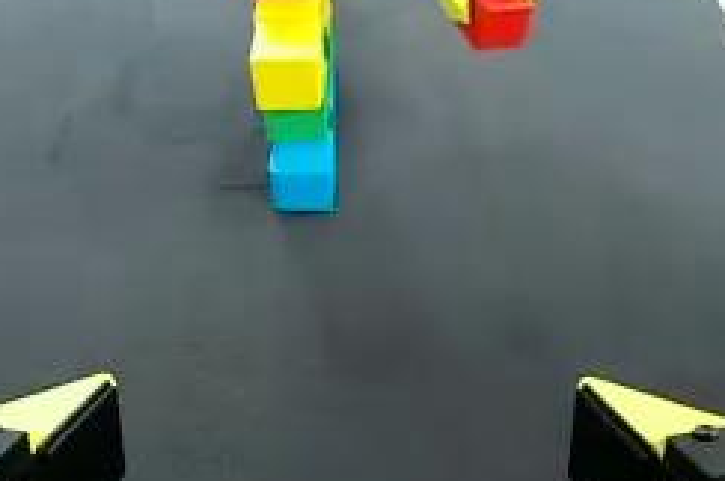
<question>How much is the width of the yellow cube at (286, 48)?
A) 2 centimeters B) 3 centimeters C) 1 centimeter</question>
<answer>B)</answer>
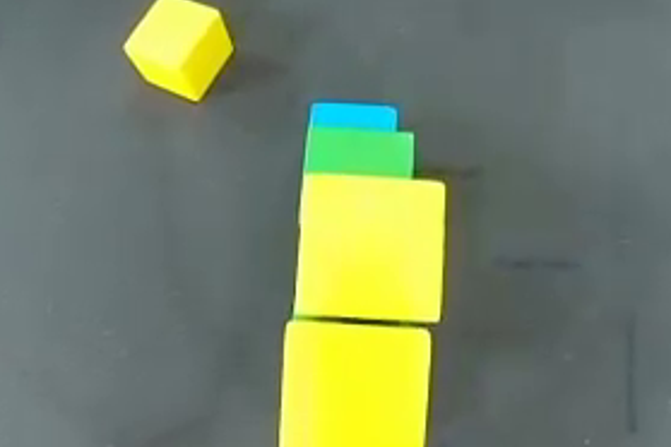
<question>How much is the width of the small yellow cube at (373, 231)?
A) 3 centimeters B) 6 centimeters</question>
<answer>A)</answer>
